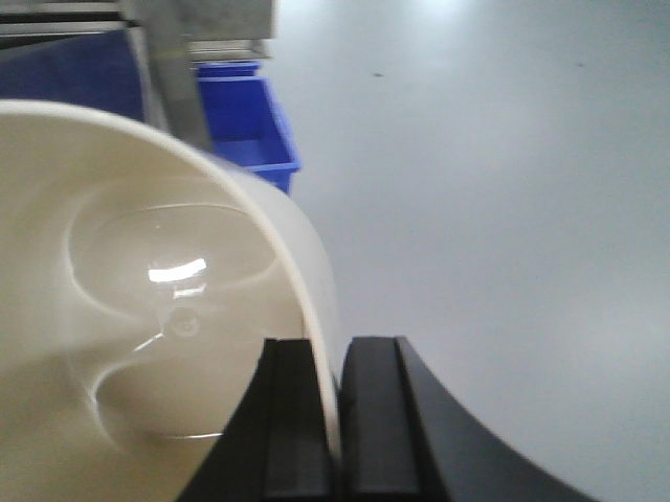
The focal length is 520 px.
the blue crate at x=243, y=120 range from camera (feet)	4.5
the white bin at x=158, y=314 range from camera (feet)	0.6
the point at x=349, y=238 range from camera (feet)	4.7
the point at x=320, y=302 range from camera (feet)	0.4
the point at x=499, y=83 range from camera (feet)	5.9
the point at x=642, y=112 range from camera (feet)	5.4
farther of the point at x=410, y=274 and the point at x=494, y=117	point at x=494, y=117
